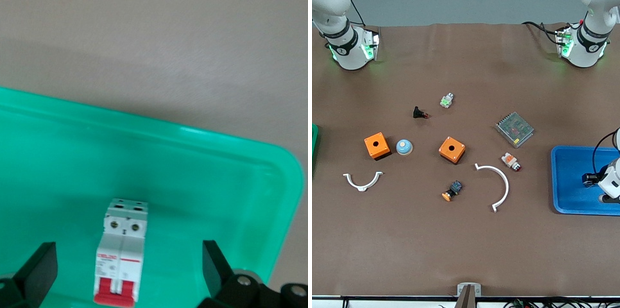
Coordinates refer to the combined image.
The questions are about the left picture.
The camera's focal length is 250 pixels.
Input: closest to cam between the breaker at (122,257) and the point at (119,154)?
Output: The breaker at (122,257)
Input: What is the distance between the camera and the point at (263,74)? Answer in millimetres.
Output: 219 mm
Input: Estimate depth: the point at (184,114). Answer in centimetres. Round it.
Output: 23 cm
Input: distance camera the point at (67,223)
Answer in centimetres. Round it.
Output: 25 cm
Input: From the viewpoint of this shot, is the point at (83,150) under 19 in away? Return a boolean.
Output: True
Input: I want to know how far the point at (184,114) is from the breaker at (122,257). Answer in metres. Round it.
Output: 0.13 m
